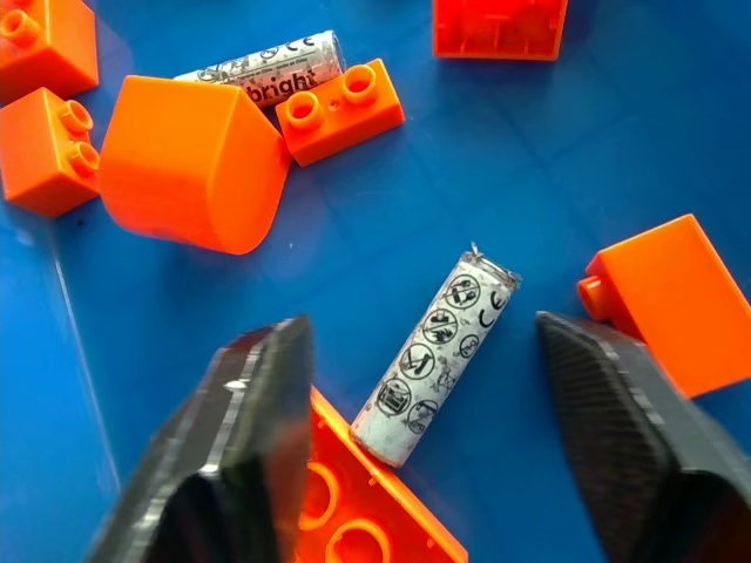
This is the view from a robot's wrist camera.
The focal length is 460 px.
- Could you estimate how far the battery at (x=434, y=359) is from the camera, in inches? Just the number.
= 3.8
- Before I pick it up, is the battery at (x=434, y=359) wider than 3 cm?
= Nope.
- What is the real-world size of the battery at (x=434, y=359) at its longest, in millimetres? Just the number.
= 47
